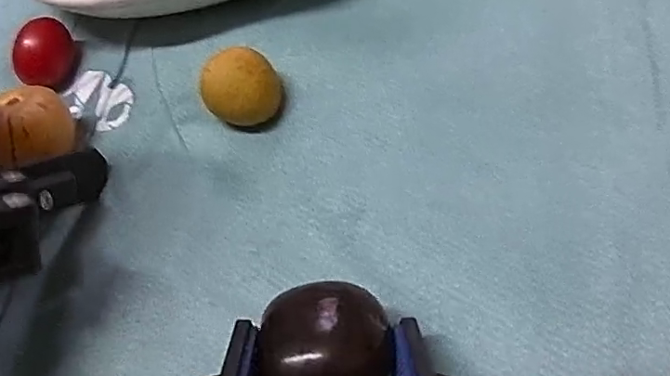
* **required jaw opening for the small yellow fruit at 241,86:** 2.5 cm
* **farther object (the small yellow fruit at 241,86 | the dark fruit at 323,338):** the small yellow fruit
